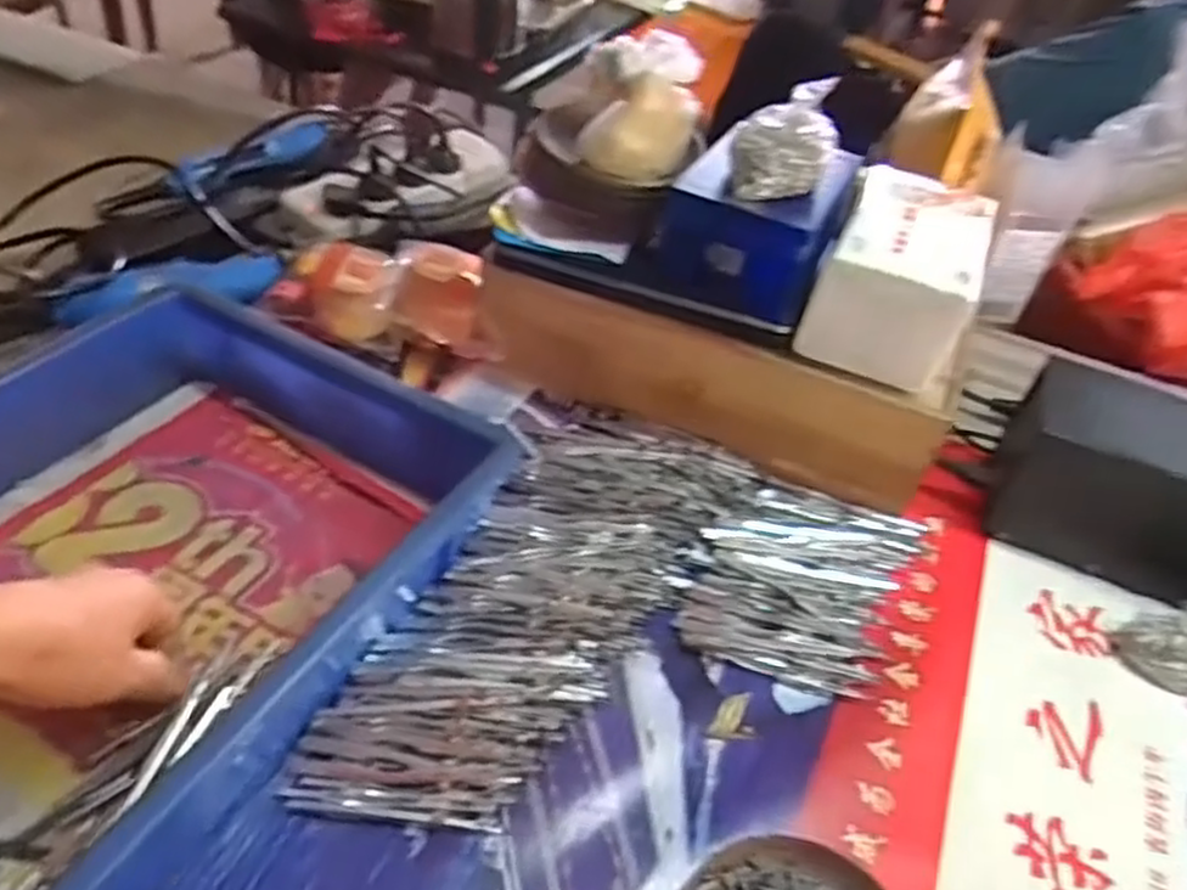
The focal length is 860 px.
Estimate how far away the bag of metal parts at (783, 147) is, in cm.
51.8
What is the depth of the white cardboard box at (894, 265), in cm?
56.5
